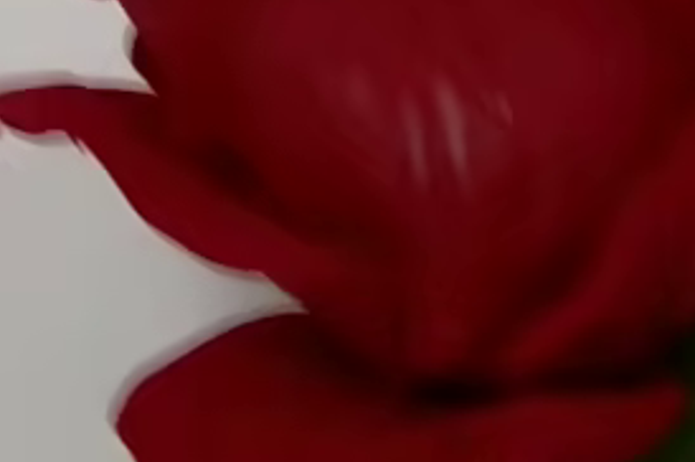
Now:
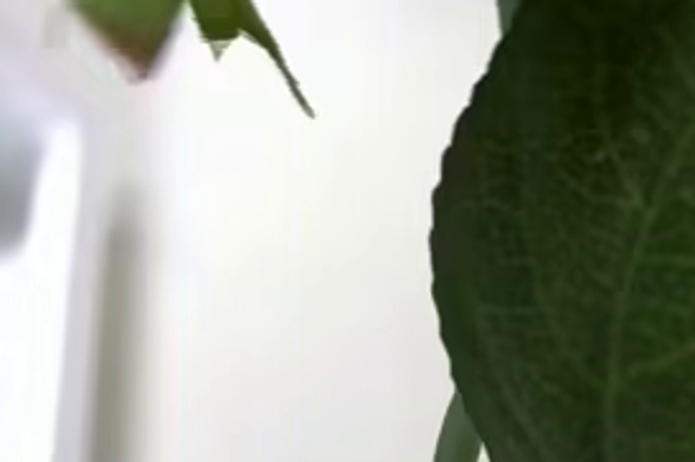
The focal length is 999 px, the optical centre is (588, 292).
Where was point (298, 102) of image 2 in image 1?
out of view
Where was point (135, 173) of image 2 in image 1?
out of view
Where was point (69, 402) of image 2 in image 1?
out of view
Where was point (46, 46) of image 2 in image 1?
out of view
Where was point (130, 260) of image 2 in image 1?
out of view
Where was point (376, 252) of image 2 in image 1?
out of view
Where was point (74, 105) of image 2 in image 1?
out of view
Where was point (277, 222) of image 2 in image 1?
out of view
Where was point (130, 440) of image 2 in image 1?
out of view
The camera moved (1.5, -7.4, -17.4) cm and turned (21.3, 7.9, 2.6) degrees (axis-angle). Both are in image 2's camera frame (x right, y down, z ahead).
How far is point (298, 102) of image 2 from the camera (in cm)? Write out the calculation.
Match in image 1: out of view, so can't triangulate
Estimated depth ≈ 38.0 cm
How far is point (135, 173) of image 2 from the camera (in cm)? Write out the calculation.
Match in image 1: out of view, so can't triangulate
Estimated depth ≈ 36.5 cm
